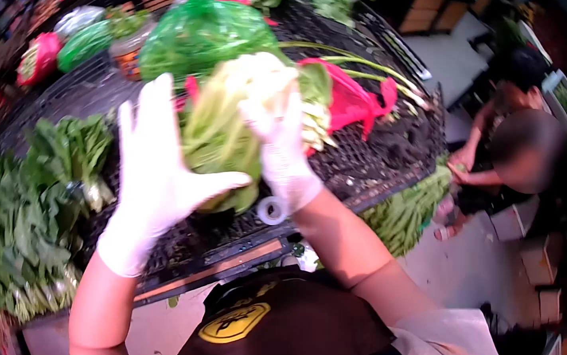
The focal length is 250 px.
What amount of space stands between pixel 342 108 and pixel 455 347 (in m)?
0.604

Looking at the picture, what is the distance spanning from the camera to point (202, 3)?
0.420 m

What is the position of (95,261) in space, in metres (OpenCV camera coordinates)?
(-0.193, 0.081, 0.184)

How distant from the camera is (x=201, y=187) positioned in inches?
8.57

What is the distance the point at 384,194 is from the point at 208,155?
1.732ft

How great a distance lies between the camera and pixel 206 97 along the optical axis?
207 mm

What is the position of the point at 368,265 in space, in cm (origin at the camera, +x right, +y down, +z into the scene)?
(11.1, 11.2, 28.8)

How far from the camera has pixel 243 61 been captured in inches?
7.67

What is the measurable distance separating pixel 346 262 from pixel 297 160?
141 mm

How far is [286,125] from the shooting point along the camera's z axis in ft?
0.796

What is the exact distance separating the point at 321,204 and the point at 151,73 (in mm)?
464

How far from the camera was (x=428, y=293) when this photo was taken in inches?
49.08

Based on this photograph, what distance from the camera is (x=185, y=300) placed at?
1.146 m

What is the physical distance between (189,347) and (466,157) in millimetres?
1176

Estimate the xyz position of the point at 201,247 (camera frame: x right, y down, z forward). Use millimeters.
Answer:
(-191, 161, 532)

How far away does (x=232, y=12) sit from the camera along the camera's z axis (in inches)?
18.55

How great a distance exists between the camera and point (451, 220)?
145.8 centimetres

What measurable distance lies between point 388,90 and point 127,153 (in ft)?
2.300
